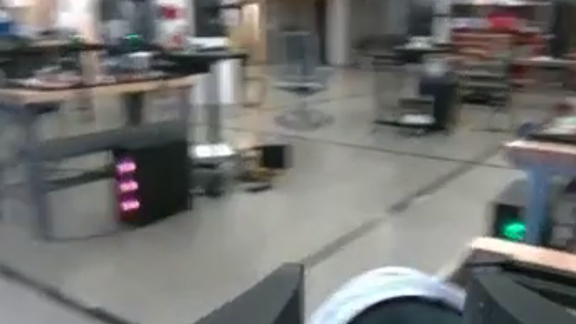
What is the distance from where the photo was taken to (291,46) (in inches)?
213.18

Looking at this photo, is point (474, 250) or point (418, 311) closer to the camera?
point (418, 311)

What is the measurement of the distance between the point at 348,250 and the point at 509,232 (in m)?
1.109

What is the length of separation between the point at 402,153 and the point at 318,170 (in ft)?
2.967

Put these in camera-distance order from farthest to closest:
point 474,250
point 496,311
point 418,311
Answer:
point 474,250
point 418,311
point 496,311

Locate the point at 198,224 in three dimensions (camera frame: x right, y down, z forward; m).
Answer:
(-0.543, 0.390, 3.423)

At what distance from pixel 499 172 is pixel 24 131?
135.71 inches

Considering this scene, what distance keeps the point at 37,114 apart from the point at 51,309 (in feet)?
4.108

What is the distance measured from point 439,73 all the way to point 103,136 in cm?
368.1

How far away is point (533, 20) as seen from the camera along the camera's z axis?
207.31 inches

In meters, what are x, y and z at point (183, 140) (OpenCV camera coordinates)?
(-0.653, -0.132, 3.576)

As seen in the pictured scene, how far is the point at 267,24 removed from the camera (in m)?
5.321

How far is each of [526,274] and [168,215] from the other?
3.057 m

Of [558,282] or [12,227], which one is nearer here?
[558,282]

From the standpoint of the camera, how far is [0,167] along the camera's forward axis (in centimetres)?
359.7

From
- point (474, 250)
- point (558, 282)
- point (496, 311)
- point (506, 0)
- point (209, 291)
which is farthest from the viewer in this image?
point (506, 0)

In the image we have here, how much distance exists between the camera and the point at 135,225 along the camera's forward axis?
11.232ft

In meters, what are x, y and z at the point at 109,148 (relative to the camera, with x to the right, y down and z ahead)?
(-1.047, -0.072, 3.361)

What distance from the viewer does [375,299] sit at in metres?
0.301

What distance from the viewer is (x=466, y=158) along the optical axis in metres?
4.862

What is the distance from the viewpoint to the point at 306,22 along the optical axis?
542.0cm

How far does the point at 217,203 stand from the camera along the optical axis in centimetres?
381.4
